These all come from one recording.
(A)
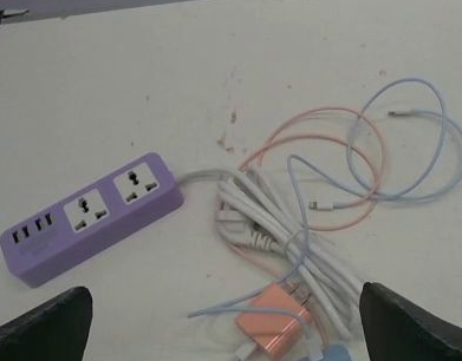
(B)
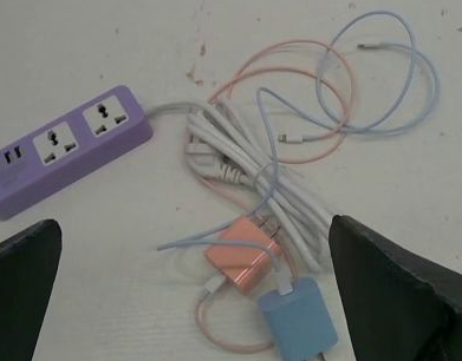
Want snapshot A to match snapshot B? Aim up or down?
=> Down
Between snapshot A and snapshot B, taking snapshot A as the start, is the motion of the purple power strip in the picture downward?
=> No
